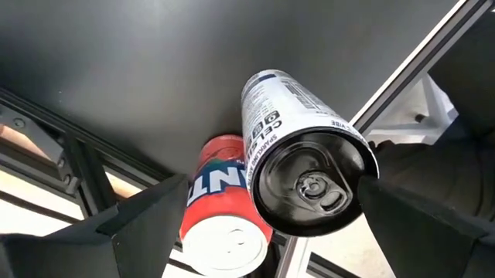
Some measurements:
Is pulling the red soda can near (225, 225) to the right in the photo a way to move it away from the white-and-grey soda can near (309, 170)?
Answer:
no
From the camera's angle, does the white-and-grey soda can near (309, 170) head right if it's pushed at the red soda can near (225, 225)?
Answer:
no
